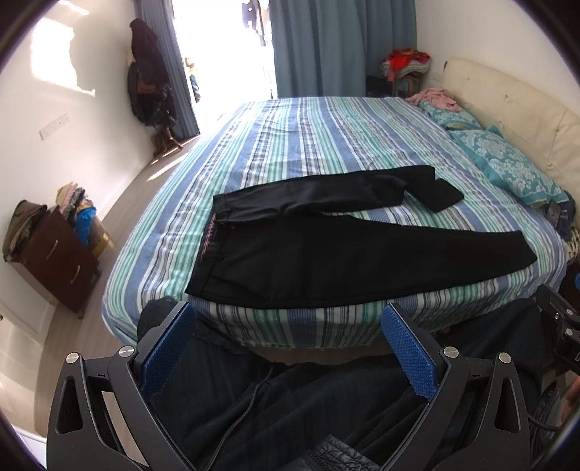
- Which is nearest the camera out of pixel column 238, row 110 and pixel column 163, row 207?
- pixel column 163, row 207
- Is the separation between pixel column 154, row 253 and the camera under 0.8 metres? Write 1 for yes and 0 for no.
- 1
- How far into the scene is pixel column 368, row 217, counting from the camera in metres?
- 0.534 metres
